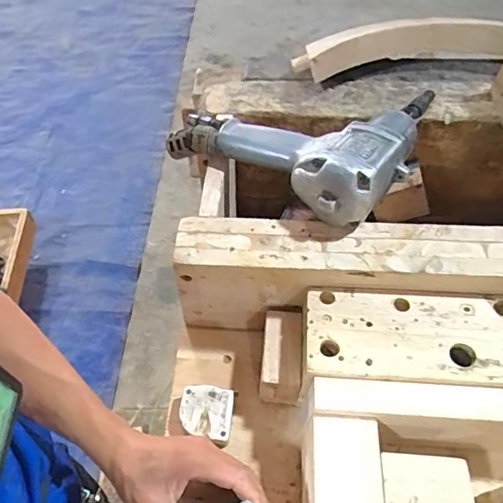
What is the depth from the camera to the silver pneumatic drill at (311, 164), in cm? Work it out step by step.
Opposite edges: (169, 155), (418, 131)
Actual size across the view ≈ 25.3 cm
Size in the image = √((418 − 169)² + (155 − 131)²) = 250 px
Focal length ≈ 460 px
Distance from the camera = focal length × actual size / size in the image = 460 × 25.3 / 250 = 46.6 cm
